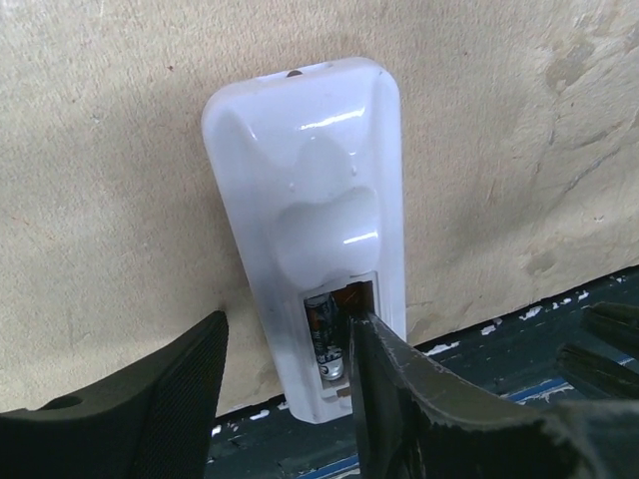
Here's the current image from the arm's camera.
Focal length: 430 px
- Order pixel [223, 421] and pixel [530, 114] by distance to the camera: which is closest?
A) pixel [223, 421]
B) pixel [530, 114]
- B
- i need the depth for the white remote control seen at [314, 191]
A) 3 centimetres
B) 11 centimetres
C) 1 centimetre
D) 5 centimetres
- B
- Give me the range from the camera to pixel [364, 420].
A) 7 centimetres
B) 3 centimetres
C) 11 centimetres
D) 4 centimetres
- C
